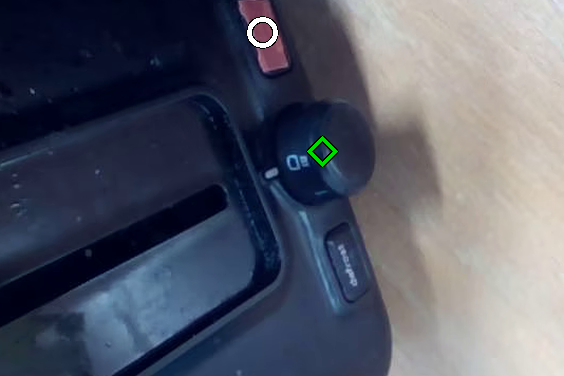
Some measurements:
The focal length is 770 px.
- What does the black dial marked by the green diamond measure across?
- 3.6cm
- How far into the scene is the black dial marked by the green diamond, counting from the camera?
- 26.1cm
